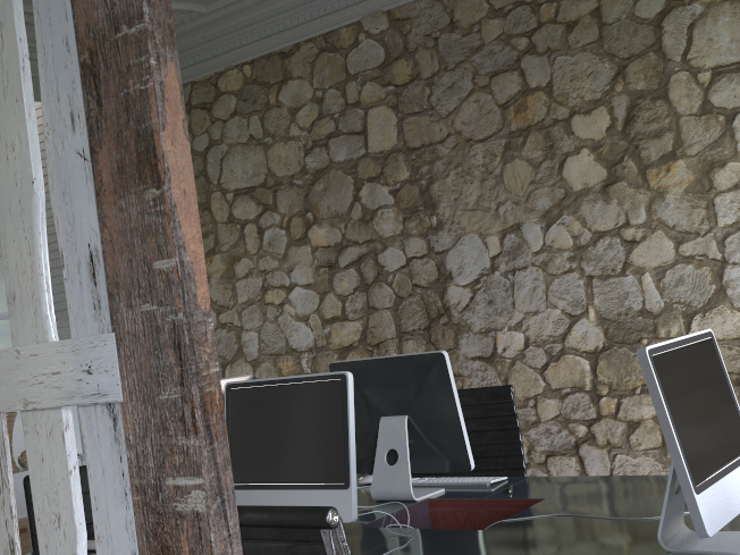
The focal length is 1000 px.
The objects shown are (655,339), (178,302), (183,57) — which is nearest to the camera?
(178,302)

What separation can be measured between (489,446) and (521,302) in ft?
2.44

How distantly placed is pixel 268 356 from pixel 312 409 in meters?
2.40

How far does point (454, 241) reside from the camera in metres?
4.61

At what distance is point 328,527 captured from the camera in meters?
1.86

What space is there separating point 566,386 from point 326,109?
5.87 feet

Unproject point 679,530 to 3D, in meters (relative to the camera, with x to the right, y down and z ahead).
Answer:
(0.74, 0.61, 2.48)

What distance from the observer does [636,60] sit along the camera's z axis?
4109 millimetres

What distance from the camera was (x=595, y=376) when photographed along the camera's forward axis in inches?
168

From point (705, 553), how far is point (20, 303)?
1.59 m

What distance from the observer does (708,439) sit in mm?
2357

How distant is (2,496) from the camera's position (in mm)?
1911

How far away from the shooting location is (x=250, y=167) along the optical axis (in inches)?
208

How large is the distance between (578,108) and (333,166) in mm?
1286

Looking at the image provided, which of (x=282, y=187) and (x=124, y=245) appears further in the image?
(x=282, y=187)

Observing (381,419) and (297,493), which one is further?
(381,419)

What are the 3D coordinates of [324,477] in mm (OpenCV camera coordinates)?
(-131, 565, 2849)

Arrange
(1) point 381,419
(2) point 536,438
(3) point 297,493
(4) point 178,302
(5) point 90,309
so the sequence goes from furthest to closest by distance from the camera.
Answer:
(2) point 536,438
(1) point 381,419
(3) point 297,493
(5) point 90,309
(4) point 178,302

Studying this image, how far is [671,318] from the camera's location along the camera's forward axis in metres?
4.08

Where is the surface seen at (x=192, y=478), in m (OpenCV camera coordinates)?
(-0.29, 0.32, 1.60)

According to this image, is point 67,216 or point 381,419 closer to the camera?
point 67,216

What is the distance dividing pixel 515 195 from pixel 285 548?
2738 mm

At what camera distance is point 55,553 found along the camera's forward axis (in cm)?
183
